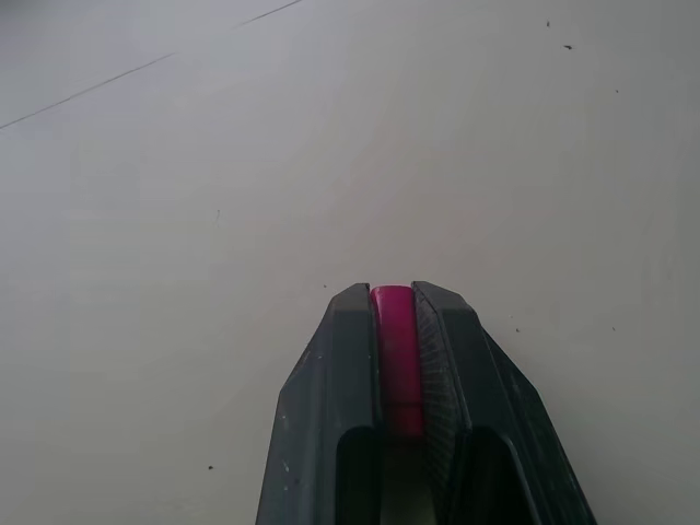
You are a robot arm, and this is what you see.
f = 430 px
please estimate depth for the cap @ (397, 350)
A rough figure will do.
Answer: 0.08 metres
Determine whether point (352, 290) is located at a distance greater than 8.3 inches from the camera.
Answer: no
